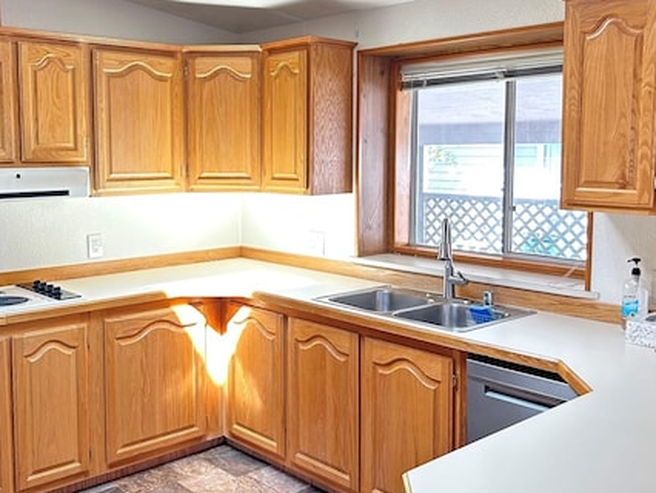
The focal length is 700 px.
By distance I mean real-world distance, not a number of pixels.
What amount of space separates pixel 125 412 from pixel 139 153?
1267 millimetres

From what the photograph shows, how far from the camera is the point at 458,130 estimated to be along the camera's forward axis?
3.52 meters

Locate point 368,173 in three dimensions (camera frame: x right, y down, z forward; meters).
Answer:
(0.21, -0.39, 3.68)

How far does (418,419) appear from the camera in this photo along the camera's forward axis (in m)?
2.74

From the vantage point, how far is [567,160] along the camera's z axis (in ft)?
8.24

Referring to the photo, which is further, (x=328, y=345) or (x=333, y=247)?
(x=333, y=247)

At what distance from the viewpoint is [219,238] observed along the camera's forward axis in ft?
14.0

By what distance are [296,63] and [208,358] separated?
1.55 metres

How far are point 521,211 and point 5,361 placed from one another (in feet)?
7.74

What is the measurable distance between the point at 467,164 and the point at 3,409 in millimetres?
2389

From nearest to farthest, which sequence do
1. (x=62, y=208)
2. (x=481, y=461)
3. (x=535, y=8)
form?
(x=481, y=461) < (x=535, y=8) < (x=62, y=208)

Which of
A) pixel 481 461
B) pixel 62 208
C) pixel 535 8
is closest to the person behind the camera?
pixel 481 461

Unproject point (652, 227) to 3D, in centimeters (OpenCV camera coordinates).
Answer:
(119, -7, 267)

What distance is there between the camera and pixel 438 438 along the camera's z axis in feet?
8.79

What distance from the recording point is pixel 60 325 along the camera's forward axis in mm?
2978

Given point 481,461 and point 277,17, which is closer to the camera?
point 481,461

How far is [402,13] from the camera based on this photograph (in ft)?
11.2

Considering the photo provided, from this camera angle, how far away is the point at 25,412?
114 inches

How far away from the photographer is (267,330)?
3.32 metres

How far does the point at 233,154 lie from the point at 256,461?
1578 mm

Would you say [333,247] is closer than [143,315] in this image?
No

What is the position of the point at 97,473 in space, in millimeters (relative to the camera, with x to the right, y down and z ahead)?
(-1059, 1042, 3190)

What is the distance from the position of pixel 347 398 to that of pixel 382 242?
1.08m
